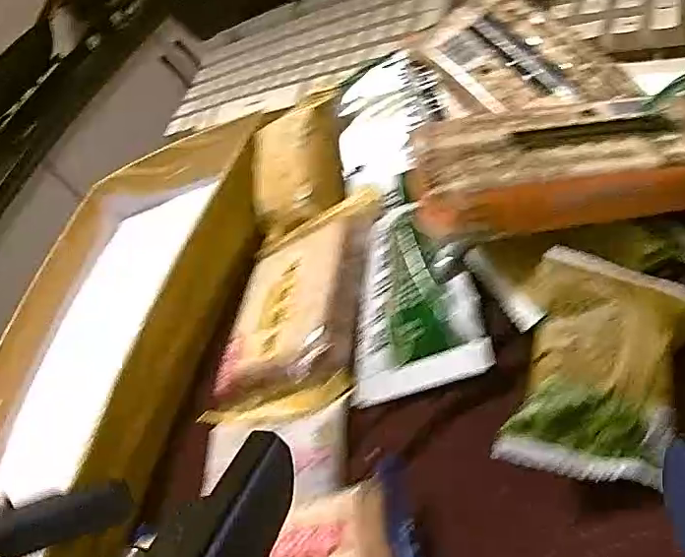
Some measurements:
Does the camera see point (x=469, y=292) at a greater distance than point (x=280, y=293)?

no

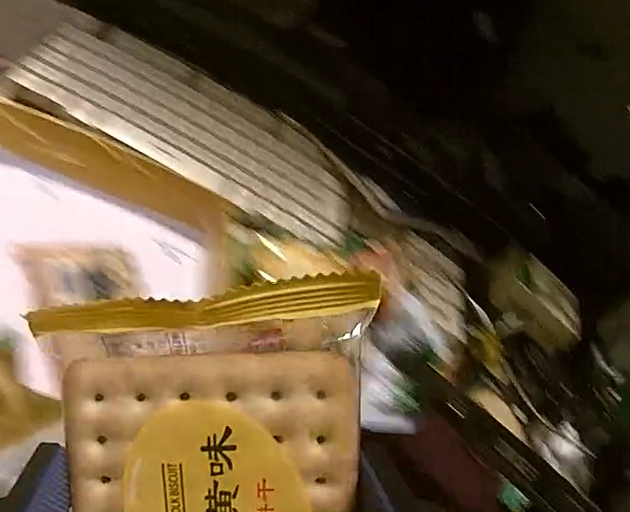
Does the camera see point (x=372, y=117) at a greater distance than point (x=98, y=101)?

yes

